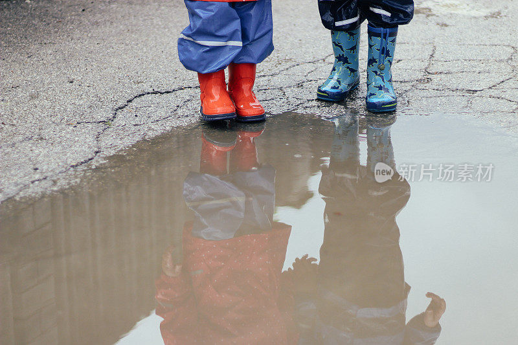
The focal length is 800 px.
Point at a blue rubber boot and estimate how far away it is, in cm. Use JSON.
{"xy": [381, 70], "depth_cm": 189.5}
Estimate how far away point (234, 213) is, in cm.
144.5
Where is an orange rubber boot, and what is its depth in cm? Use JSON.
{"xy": [245, 92], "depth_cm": 181.9}
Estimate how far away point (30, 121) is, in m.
1.799
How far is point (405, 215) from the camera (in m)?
1.428
